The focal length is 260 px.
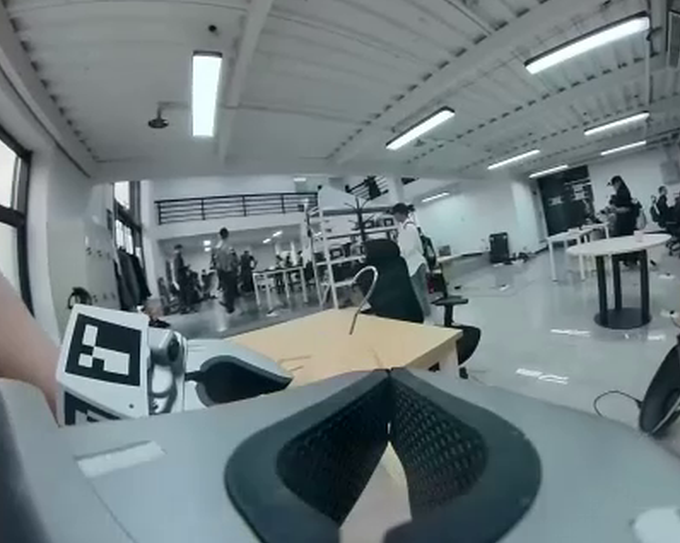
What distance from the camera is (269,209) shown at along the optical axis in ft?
15.586

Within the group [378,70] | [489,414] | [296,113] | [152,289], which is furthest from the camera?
[152,289]

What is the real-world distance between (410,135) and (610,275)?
146.93 inches

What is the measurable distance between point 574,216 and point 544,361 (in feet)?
13.430

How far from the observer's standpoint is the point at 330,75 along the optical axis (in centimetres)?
216.2

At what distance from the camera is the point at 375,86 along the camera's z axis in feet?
7.809

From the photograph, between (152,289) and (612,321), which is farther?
(152,289)

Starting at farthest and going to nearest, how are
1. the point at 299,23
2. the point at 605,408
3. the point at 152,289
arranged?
the point at 152,289
the point at 299,23
the point at 605,408

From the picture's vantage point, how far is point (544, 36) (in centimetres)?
134.6

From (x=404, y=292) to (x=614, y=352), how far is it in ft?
5.462

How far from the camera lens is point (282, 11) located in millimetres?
1304

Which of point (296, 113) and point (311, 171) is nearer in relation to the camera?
point (296, 113)

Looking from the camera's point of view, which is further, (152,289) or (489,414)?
(152,289)

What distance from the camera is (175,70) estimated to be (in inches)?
67.09

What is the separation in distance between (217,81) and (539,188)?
5.565 meters

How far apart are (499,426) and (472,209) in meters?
5.329

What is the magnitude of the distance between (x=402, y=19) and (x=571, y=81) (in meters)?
2.593

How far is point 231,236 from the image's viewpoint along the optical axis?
176.35 inches

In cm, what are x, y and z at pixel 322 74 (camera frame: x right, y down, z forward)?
(-24.9, -190.9, 212.2)

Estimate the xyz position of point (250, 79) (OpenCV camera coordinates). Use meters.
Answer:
(-0.929, -1.775, 2.053)

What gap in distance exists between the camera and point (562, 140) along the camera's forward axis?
3.382 meters

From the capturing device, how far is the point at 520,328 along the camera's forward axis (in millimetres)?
2199

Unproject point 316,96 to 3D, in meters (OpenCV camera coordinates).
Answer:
(-0.321, -1.917, 2.499)
